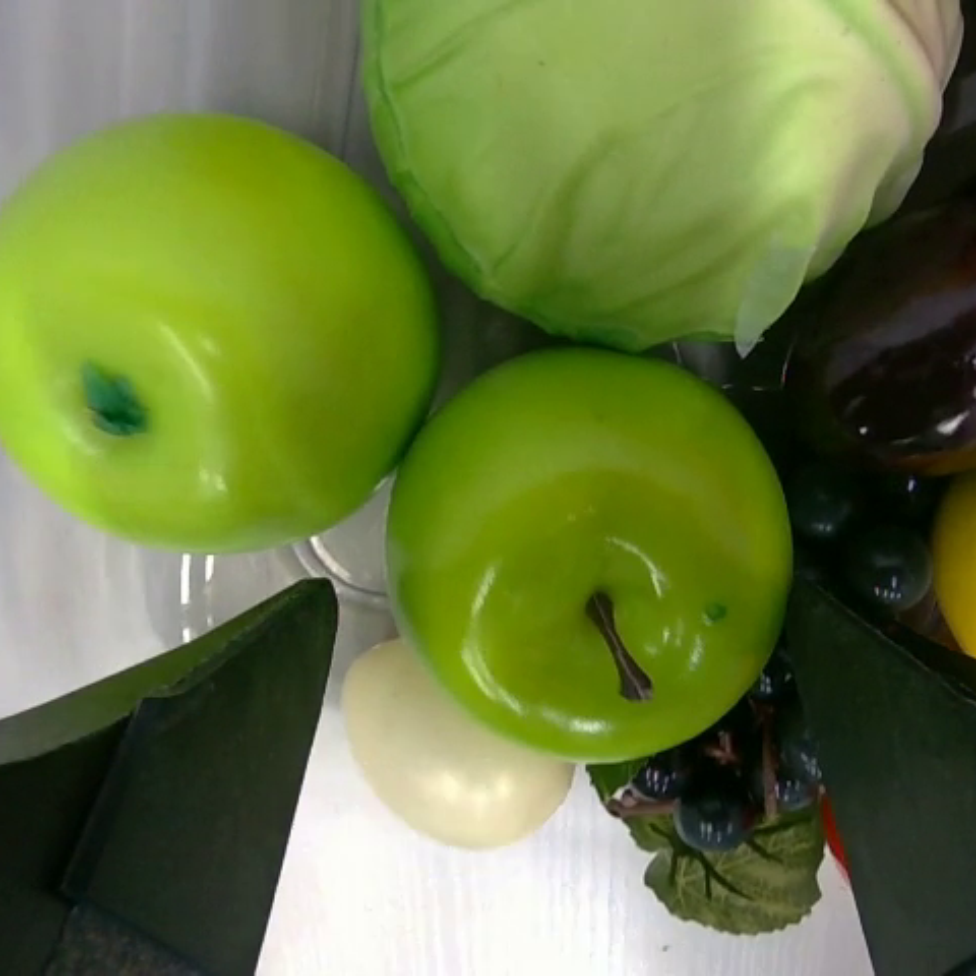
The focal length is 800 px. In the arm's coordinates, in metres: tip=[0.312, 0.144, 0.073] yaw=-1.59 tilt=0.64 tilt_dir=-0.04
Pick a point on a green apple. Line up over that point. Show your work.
Green apple: at (590, 550)
Spot straight below the gripper: (557, 600)
Gap right in the image ≈ 0.005 m
Gap up in the image ≈ 0.016 m
Image right, in the arm's axes = (cos(yaw), sin(yaw)) = (cos(-1.59), sin(-1.59)) = (-0.019, -1.000)
Image up, in the arm's axes = (-sin(yaw), cos(yaw)) = (1.000, -0.019)
Move = gap right × image right + gap up × image up = 0.005 × (-0.019, -1.000) + 0.016 × (1.000, -0.019) = (0.016, -0.005) m
New position = tip + move = (0.312, 0.144) + (0.016, -0.005) = (0.328, 0.139) m
Distance to move = √(0.016² + (-0.005)²) = 0.017 m
Lined up before the move (within 0.02 m)? 0.017 < 0.02, so yes
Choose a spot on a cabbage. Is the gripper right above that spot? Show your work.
Cabbage: at (641, 163)
Spot straight below the gripper: (557, 600)
Gap right in the image ≈ 0.013 m
Gap up in the image ≈ 0.071 m
Image right, in the arm's axes = (cos(yaw), sin(yaw)) = (cos(-1.59), sin(-1.59)) = (-0.019, -1.000)
Image up, in the arm's axes = (-sin(yaw), cos(yaw)) = (1.000, -0.019)
Move = gap right × image right + gap up × image up = 0.013 × (-0.019, -1.000) + 0.071 × (1.000, -0.019) = (0.071, -0.014) m
New position = tip + move = (0.312, 0.144) + (0.071, -0.014) = (0.383, 0.130) m
Distance to move = √(0.071² + (-0.014)²) = 0.072 m
Lined up (within 0.02 m)? 0.072 ≥ 0.02, so no
